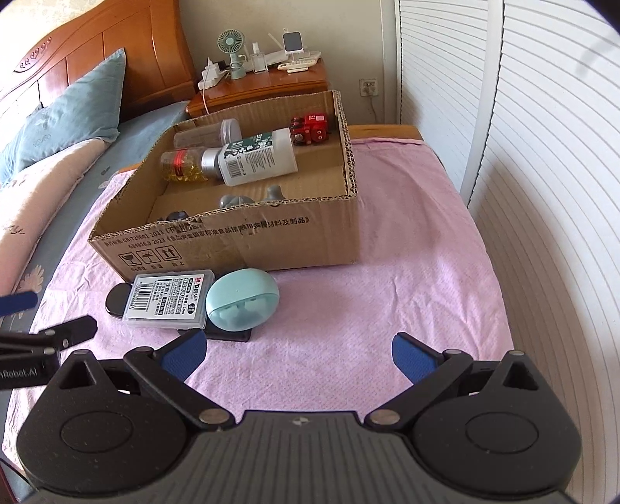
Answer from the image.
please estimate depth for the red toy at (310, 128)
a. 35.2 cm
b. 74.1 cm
a

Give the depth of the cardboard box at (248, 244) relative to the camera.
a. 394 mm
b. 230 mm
b

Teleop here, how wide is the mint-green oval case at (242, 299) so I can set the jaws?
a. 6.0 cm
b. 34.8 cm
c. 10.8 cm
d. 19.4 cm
a

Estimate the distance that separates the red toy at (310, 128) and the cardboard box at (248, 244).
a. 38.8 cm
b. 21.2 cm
b

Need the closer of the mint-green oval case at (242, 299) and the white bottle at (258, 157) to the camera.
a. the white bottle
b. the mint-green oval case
b

